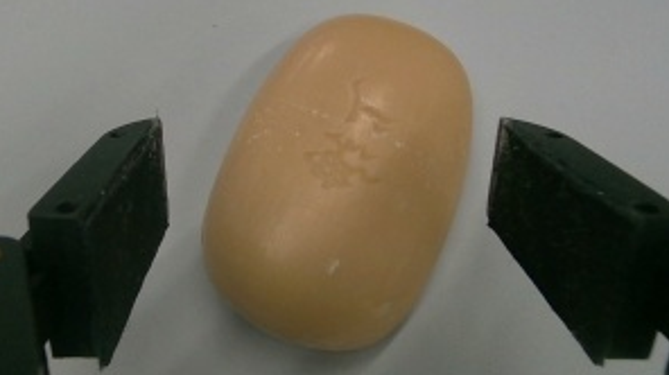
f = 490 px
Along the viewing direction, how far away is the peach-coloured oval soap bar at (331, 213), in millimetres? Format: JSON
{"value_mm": 111}
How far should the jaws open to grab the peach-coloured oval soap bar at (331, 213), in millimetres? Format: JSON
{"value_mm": 56}
